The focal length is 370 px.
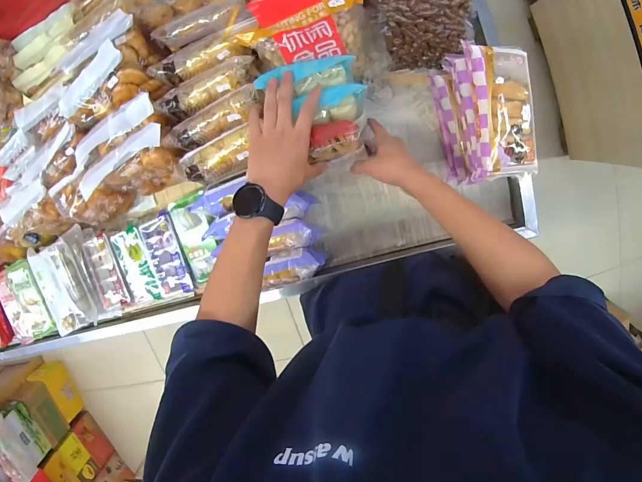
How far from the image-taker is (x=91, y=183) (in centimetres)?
50.7

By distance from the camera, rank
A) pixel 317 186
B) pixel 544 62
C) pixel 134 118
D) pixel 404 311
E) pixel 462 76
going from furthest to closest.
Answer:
1. pixel 544 62
2. pixel 317 186
3. pixel 134 118
4. pixel 462 76
5. pixel 404 311

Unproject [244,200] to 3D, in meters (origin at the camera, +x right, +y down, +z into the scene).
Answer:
(-0.094, -0.049, 0.438)

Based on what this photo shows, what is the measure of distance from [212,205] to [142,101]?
0.213m

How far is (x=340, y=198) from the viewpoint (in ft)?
2.180

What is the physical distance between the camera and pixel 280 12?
0.401 m

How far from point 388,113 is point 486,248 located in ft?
1.086

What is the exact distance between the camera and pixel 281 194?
18.11 inches

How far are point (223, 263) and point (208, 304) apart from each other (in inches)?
2.04

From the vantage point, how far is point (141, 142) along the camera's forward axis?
48.2 cm

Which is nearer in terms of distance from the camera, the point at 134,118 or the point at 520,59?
the point at 520,59

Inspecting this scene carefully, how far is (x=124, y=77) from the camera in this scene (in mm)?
513

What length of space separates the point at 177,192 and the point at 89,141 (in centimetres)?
21.6

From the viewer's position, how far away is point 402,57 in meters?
0.555

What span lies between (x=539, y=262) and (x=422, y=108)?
370 mm

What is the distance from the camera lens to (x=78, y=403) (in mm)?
1860

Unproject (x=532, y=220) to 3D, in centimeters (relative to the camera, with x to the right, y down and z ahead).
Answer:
(37.2, -4.1, 57.1)

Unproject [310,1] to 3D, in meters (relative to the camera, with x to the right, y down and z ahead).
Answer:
(-0.021, -0.311, 0.401)

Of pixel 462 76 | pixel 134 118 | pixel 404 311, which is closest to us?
pixel 404 311

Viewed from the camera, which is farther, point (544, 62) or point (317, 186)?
point (544, 62)

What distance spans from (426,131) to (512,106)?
190 millimetres

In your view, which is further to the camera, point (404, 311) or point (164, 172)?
point (164, 172)

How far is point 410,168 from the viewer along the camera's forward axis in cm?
48.7
